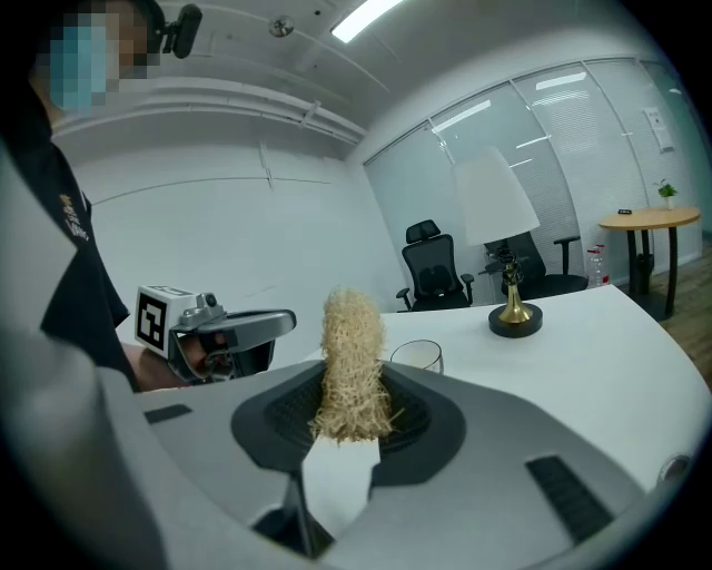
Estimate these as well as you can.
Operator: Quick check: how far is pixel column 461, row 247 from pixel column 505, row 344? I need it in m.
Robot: about 1.84 m
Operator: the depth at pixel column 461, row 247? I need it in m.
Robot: about 1.77 m
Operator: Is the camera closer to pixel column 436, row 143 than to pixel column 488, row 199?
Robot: no
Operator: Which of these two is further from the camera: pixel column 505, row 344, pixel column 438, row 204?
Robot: pixel column 438, row 204
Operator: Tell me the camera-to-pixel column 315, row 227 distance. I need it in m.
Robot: about 1.76 m
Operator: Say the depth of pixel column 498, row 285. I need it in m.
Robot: about 1.58 m
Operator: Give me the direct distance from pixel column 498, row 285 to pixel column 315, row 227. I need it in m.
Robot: about 2.18 m
